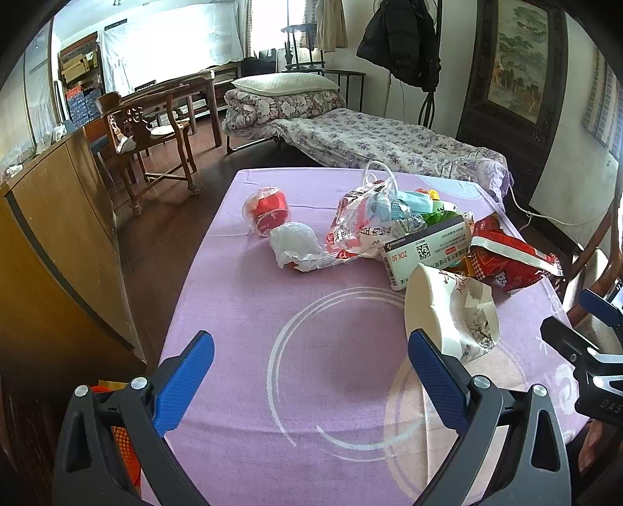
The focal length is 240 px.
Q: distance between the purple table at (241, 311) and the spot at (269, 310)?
2.5 cm.
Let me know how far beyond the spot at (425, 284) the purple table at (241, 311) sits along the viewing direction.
4.2 cm.
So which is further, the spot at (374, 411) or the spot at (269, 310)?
The spot at (269, 310).
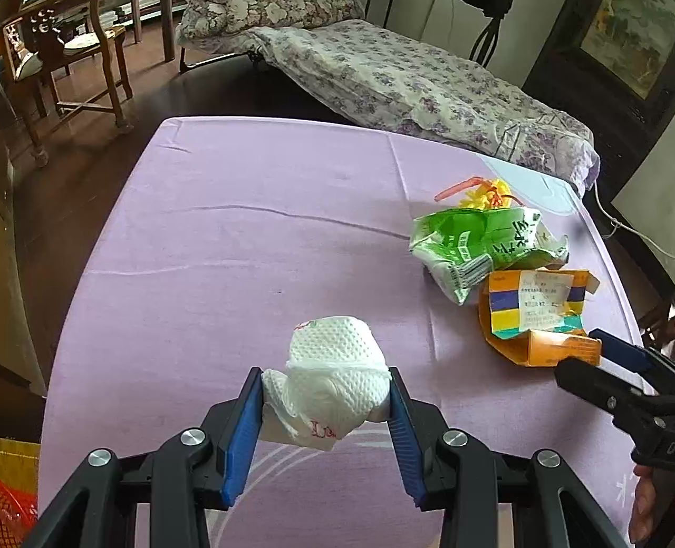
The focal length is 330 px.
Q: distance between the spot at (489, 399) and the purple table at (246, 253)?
17.2 cm.
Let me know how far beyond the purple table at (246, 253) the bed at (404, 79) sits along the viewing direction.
56.1 cm.
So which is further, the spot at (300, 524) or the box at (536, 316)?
The box at (536, 316).
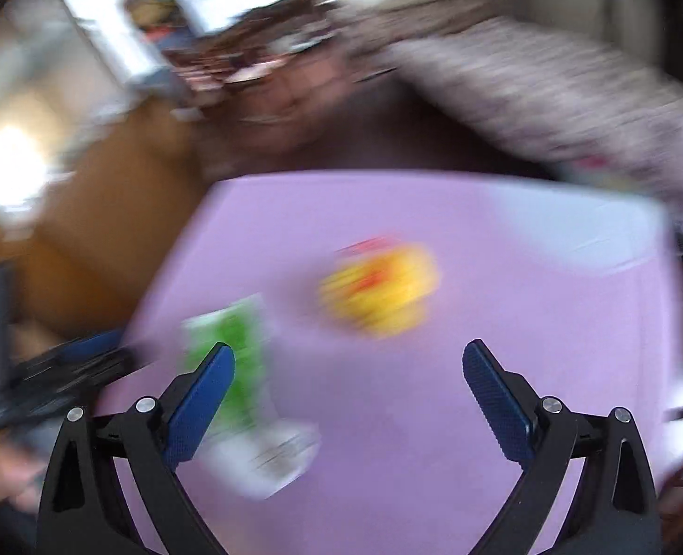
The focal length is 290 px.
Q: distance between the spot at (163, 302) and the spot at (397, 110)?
131.7 cm.
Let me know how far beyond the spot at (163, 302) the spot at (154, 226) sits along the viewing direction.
57.7 cm.
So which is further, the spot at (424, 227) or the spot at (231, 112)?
The spot at (231, 112).
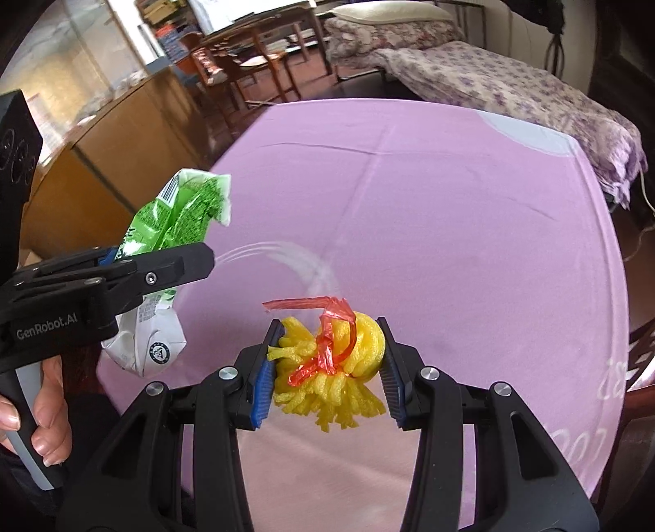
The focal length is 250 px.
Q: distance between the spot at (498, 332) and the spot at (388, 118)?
25.7 cm.
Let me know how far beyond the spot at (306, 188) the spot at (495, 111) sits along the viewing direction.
28.6 cm.
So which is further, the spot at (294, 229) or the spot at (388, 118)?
The spot at (388, 118).
